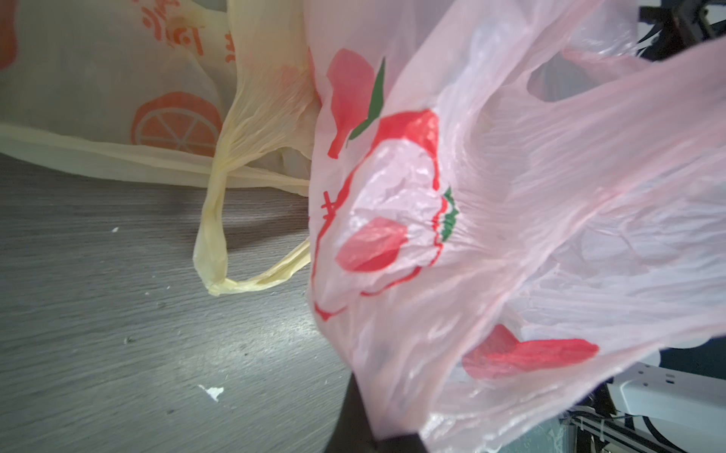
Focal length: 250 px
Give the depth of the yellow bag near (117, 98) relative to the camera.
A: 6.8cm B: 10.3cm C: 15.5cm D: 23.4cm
C
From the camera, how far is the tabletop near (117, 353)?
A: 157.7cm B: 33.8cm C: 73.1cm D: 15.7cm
D
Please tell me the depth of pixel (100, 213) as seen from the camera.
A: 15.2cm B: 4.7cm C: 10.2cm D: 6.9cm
A
